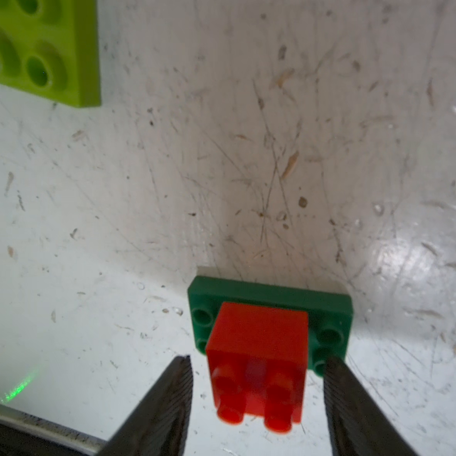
How much should the end effector move right or left, up or down, and forward or back to get to the green brick at <21, 40>?
Options: right by 2.6 inches, down by 3.9 inches, forward by 1.0 inches | left by 2.6 inches, up by 3.9 inches, forward by 1.0 inches | right by 2.6 inches, up by 3.9 inches, forward by 1.0 inches | left by 2.6 inches, down by 3.9 inches, forward by 1.0 inches
Answer: left by 2.6 inches, up by 3.9 inches, forward by 1.0 inches
